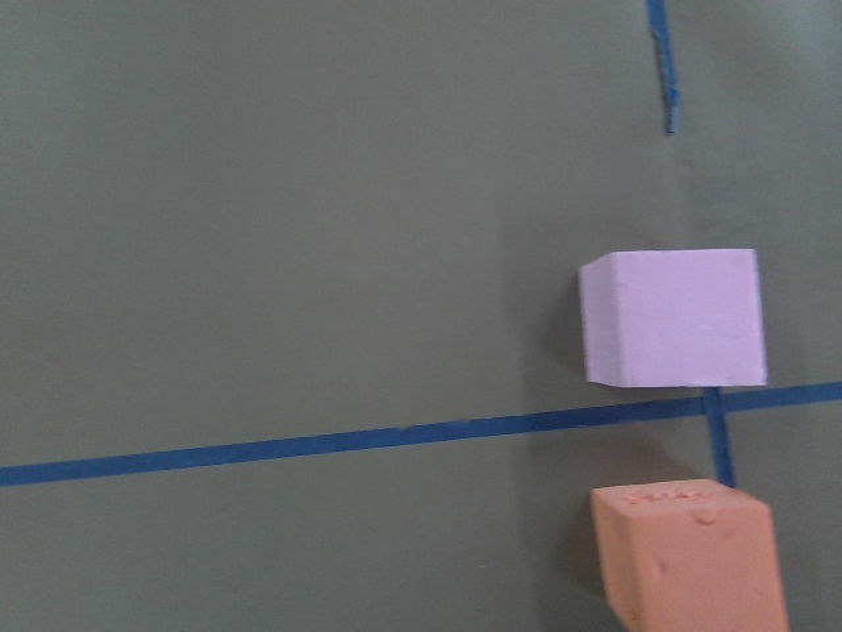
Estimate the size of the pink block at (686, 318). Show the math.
Physical span ≈ 8.1 cm
Endpoints: (583, 321), (760, 316)
Apparent span = √((760 − 583)² + (321 − 316)²) = 177 px
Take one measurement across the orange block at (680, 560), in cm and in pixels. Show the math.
Physical span ≈ 7.9 cm
Endpoints: (601, 568), (776, 552)
Apparent span = √((776 − 601)² + (568 − 552)²) = 176 px
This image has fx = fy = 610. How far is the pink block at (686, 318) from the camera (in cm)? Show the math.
Depth = focal length × physical span / apparent span = 610 × 8.1 / 177 = 27.9 cm
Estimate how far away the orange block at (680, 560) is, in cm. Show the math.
Depth = focal length × physical span / apparent span = 610 × 7.9 / 176 = 27.4 cm
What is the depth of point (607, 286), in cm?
27.8
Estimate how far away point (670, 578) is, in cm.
25.8
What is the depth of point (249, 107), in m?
0.329
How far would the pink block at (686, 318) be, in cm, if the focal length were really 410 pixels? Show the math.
Depth = focal length × physical span / apparent span = 410 × 8.1 / 177 = 18.8 cm
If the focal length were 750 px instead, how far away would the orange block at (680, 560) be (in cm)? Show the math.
Depth = focal length × physical span / apparent span = 750 × 7.9 / 176 = 33.7 cm
